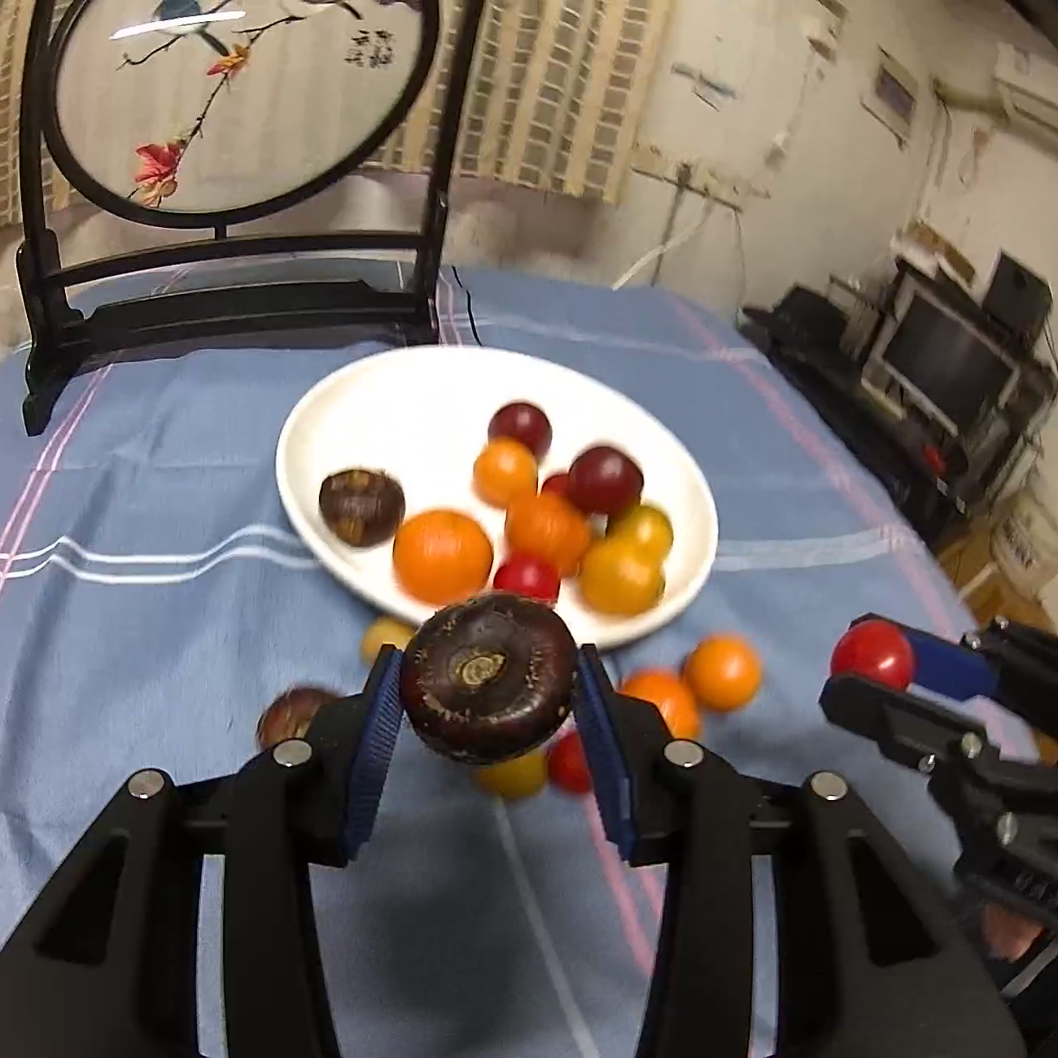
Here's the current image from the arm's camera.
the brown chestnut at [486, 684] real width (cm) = 4.1
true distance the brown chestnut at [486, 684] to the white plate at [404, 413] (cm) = 25.6
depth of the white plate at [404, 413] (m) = 0.327
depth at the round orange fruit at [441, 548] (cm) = 21.0
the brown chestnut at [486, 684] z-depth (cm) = 10.5
